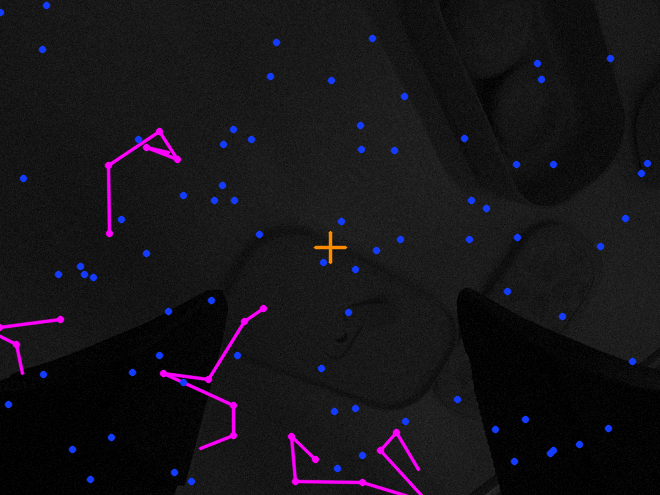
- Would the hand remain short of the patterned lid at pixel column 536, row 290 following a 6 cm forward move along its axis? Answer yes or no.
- Yes.
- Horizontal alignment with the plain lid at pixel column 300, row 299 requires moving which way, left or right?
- Left.
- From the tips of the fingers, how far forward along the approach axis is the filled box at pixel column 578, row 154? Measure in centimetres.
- 17.5 cm.
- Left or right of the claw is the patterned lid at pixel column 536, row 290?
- Right.
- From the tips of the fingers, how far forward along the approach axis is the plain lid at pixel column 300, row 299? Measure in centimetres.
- 7.5 cm.
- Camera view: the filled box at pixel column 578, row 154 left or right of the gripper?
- Right.
